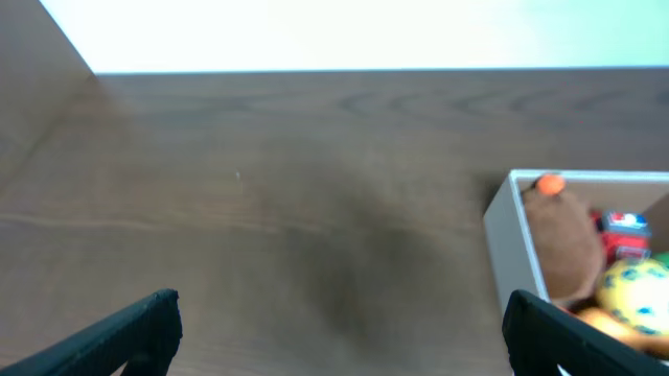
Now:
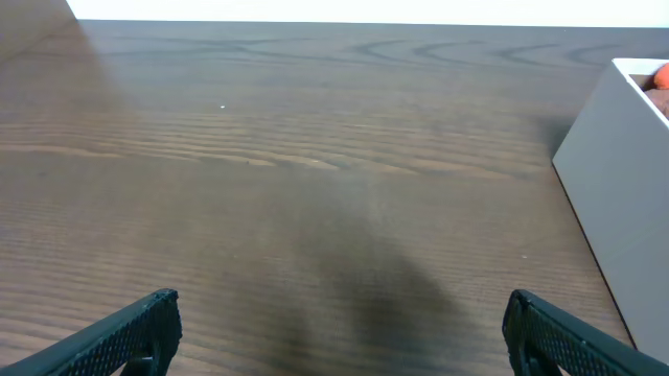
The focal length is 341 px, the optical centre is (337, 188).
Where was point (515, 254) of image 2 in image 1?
[449, 299]
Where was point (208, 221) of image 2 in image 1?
[242, 282]
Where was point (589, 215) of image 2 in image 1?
[499, 270]
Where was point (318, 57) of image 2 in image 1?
[308, 115]
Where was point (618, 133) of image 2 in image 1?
[512, 226]
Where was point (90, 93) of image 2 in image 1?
[127, 163]
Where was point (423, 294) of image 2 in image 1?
[388, 331]
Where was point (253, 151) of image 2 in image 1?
[266, 219]
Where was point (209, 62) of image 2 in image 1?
[218, 123]
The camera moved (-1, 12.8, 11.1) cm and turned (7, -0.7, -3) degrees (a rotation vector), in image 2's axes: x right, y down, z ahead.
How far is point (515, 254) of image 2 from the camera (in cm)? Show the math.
Same point in image 1: (449, 299)
Lens distortion: small
With the camera's turn undone = (449, 299) rotated by (-7, 0.7, 3) degrees = (452, 354)
Disparity in y = 354 - 254 = 100 px
Pixels from centre = 354 - 188 = 166 px
Depth = (focal length * move down - pixels from centre * move ahead) / disparity = (341 * 12.8 - 166 * 11.1) / 100 = (4364.8 - 1842.6) / 100 = 2522.2 / 100 = 25.2 cm
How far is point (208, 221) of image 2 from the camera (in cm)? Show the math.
Same point in image 1: (242, 282)
Lens distortion: small
With the camera's turn undone = (242, 282) rotated by (-7, 0.7, 3) degrees = (237, 323)
Disparity in y = 323 - 221 = 102 px
Pixels from centre = 323 - 188 = 135 px
Depth = (focal length * move down - pixels from centre * move ahead) / disparity = (341 * 12.8 - 135 * 11.1) / 102 = (4364.8 - 1498.5) / 102 = 2866.3 / 102 = 28.1 cm
